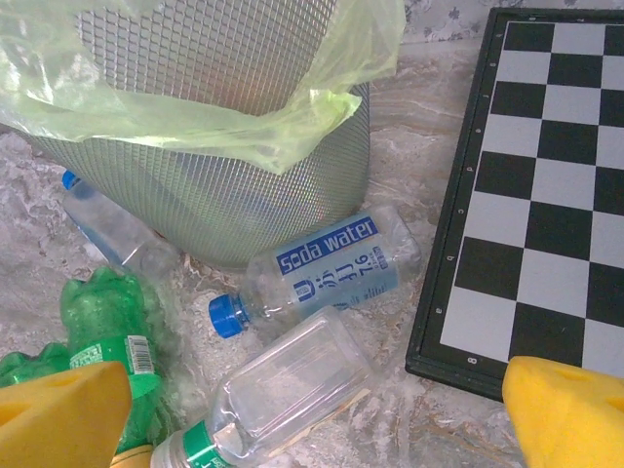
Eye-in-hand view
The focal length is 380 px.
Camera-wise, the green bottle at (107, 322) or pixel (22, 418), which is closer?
Pixel (22, 418) is nearer the lens.
